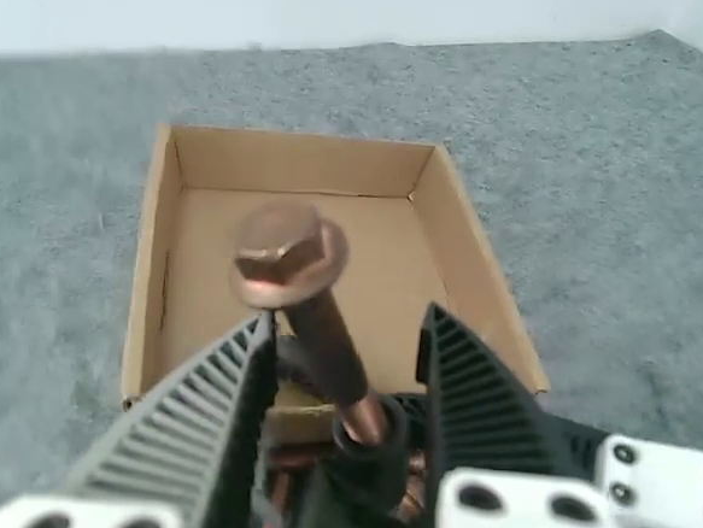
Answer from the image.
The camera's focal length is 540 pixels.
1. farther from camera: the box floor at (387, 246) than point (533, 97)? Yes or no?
no
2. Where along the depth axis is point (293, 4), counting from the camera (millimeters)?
Looks like 457 mm.
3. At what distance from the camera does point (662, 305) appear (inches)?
Maybe 12.0 in.
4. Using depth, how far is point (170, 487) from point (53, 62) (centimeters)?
Straight line: 42.6 cm.
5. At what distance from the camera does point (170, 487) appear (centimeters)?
It's about 8.0 cm away.
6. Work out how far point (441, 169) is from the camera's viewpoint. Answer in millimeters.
Maybe 321 mm.
